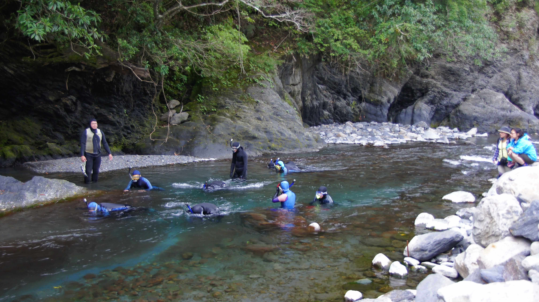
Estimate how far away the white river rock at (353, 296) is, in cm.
400.4
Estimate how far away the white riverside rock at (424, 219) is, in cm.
636.7
